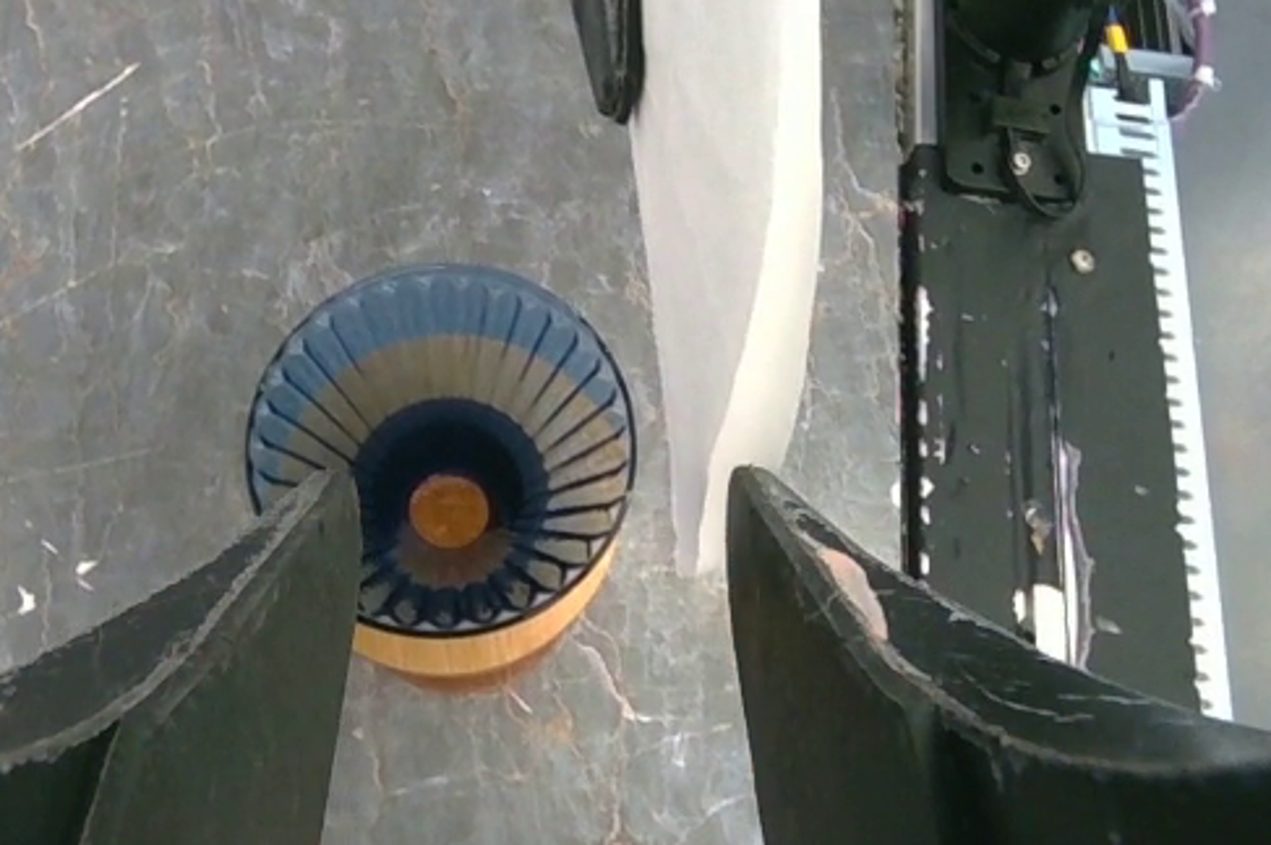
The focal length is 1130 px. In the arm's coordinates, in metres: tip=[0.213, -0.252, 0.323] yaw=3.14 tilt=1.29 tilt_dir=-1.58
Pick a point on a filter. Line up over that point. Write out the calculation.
Filter: pixel (439, 389)
Where the gripper would land: (534, 722)
Gap right in the picture ≈ -0.027 m
Gap up in the picture ≈ 0.079 m
Picture right, in the arm's axes = (cos(yaw), sin(yaw)) = (cos(3.14), sin(3.14)) = (-1.000, 0.002)
Picture up, in the arm's axes = (-sin(yaw), cos(yaw)) = (-0.002, -1.000)
Move = gap right × picture right + gap up × picture up = -0.027 × (-1.000, 0.002) + 0.079 × (-0.002, -1.000) = (0.027, -0.079) m
New position = tip + move = (0.213, -0.252) + (0.027, -0.079) = (0.240, -0.331) m
Distance to move = √(0.027² + (-0.079)²) = 0.083 m
Lined up already (within 0.02 m)? 0.083 ≥ 0.02, so no
